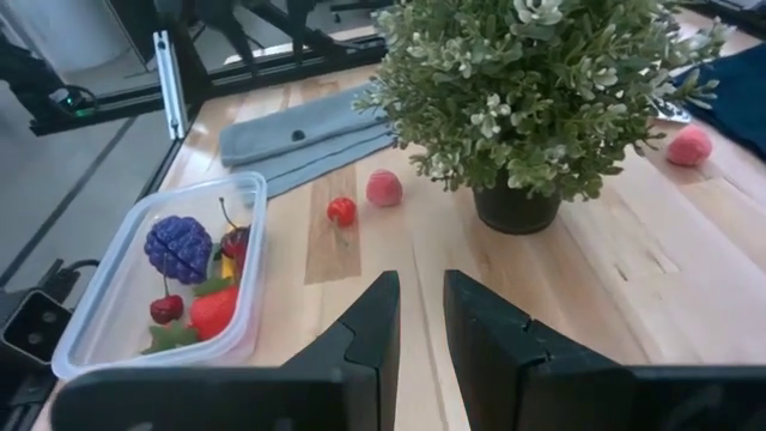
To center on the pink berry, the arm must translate right.
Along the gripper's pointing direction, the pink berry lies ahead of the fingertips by 22.6 centimetres.
